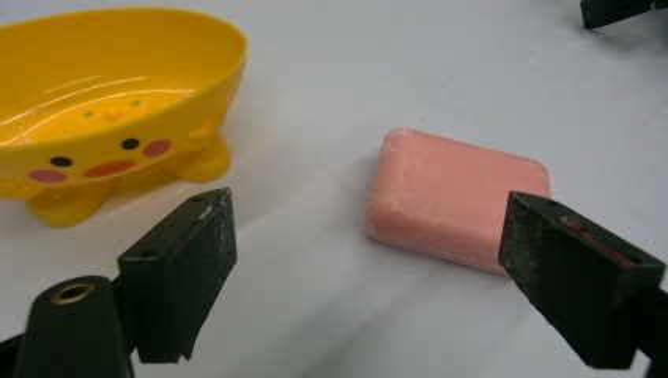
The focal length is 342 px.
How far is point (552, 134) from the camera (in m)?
0.208
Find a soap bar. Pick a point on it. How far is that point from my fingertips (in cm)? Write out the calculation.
Where the fingertips would meet: at (365, 208), depth ≈ 11.2 cm
Soap bar: at (452, 199), depth ≈ 13.9 cm
Ahead = object depth - fingertip depth = 13.9 - 11.2 = 2.7 cm
Right of the fingertips ≈ 3.9 cm
Down from the fingertips ≈ -0.2 cm
Distance = √(ahead² + right² + down²) = √(2.7² + 3.9² + (-0.2)²) = 4.7 cm
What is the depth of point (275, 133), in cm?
18.9
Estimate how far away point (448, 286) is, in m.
0.149
